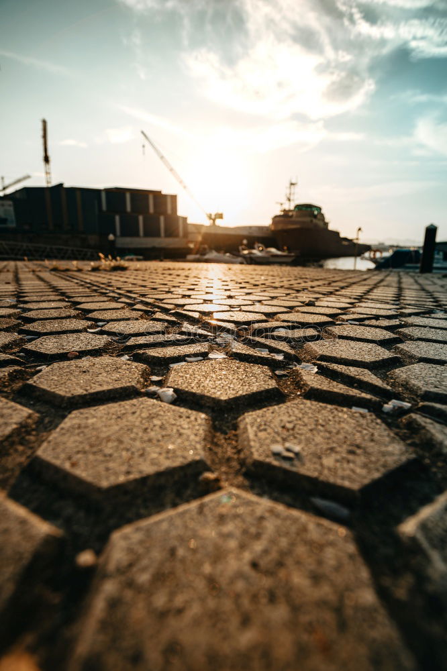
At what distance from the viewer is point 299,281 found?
6.39m

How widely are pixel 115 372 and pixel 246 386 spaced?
0.55 m

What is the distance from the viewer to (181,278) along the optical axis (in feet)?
21.4

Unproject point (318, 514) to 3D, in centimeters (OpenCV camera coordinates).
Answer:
(19, 36, 61)

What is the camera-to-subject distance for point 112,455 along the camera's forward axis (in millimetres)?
736

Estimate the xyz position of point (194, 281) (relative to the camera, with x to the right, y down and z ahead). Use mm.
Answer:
(-543, -1029, 5781)

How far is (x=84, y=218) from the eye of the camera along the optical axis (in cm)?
3659

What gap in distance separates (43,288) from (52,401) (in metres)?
3.87

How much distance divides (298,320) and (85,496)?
2081 millimetres

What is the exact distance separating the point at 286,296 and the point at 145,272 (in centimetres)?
514

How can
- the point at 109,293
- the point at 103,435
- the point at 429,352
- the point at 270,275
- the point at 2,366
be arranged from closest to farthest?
the point at 103,435, the point at 2,366, the point at 429,352, the point at 109,293, the point at 270,275

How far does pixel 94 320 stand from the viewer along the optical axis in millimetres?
2324

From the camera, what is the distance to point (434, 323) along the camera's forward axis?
8.09 ft

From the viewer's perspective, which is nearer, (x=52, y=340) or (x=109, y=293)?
(x=52, y=340)

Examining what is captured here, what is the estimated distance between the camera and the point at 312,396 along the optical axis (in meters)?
1.15

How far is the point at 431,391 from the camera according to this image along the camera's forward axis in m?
1.13

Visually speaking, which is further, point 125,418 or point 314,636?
point 125,418

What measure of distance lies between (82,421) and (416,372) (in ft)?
4.42

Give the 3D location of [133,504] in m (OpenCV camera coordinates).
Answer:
(-0.18, 0.35, 0.62)

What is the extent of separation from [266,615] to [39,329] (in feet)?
6.59

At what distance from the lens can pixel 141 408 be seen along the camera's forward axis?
38.4 inches

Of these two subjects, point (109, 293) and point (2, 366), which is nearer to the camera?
point (2, 366)

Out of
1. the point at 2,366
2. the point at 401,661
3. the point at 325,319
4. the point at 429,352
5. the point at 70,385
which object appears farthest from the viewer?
the point at 325,319
